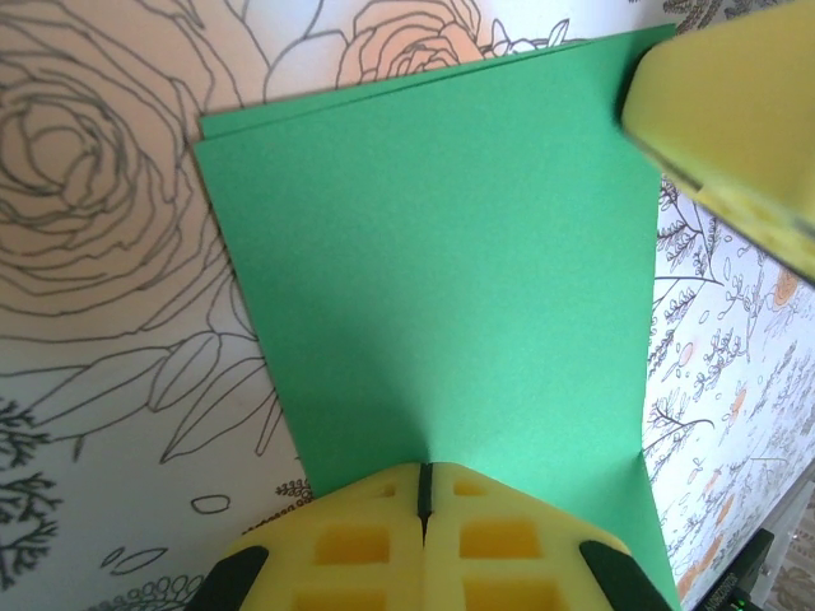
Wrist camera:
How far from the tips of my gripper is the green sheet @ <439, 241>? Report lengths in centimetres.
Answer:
About 4.8 centimetres.
